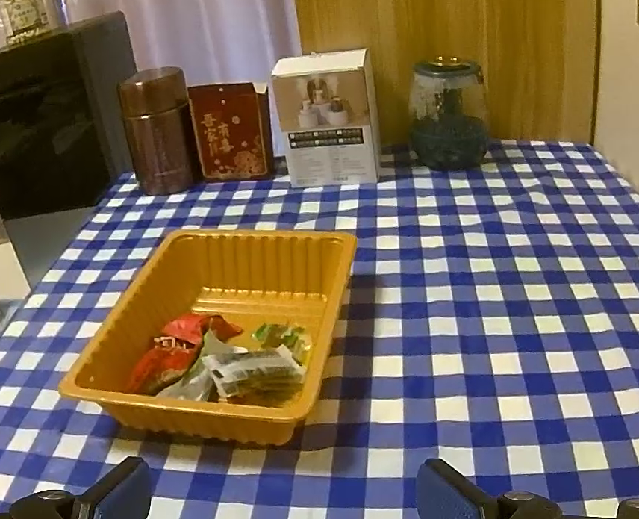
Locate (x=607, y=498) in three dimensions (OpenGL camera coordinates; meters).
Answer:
(0.216, -0.167, -0.345)

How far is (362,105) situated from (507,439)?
1.707 feet

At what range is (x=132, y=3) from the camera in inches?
63.83

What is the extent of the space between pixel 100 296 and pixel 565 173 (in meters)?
0.702

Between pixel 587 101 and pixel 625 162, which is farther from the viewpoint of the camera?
pixel 587 101

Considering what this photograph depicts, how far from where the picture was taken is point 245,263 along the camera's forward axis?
620mm

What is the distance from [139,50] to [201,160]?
1057mm

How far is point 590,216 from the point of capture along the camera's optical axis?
0.701 m

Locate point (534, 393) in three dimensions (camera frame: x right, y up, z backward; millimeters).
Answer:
(187, -111, -448)

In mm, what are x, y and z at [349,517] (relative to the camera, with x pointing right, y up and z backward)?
(23, -181, -364)

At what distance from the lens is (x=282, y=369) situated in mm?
479

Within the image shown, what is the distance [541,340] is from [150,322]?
15.17 inches

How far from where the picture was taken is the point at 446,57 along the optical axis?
0.806 metres

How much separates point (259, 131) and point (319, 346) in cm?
49.6

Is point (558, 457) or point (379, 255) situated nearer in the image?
point (558, 457)

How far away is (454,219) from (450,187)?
0.332 ft

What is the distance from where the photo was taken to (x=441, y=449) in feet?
1.340

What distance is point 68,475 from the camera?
0.409 metres

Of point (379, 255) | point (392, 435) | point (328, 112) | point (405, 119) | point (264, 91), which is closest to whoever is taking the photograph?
point (392, 435)

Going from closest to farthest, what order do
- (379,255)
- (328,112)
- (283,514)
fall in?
(283,514), (379,255), (328,112)

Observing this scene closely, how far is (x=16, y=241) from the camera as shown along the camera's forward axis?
116.5 cm

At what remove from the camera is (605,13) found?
783 mm

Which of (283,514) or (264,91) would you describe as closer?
(283,514)
